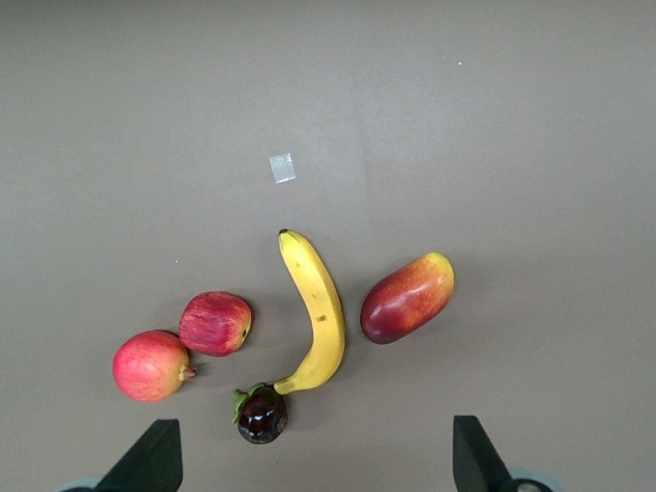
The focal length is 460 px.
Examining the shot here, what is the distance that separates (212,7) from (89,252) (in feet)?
1.03

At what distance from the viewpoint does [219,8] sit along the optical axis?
0.52 meters

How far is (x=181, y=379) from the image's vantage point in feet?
1.71

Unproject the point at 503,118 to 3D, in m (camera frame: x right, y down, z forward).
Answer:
(0.198, -0.143, 0.514)

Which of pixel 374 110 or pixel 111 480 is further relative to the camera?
pixel 374 110

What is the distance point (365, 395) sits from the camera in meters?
0.56

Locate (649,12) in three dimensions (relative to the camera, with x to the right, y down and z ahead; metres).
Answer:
(0.353, -0.257, 0.493)

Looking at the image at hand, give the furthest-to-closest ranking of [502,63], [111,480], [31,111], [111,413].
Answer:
[111,413] → [31,111] → [502,63] → [111,480]

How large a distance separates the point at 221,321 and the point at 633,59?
1.763ft

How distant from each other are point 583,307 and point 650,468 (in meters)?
0.23

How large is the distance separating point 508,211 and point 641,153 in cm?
16.4

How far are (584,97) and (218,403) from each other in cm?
55.9

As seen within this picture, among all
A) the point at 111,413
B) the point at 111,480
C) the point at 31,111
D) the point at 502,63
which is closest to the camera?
the point at 111,480

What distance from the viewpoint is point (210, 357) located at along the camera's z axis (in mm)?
563

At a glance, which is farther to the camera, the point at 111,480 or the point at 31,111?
the point at 31,111

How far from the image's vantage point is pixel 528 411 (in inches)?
21.62

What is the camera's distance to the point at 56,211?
55.4 centimetres

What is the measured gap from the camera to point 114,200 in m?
0.55

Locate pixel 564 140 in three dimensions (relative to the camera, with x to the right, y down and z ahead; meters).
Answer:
(0.269, -0.120, 0.513)

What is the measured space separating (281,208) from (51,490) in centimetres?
46.5

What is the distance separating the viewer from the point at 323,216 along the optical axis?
21.18 inches

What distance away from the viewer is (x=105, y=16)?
52.7cm
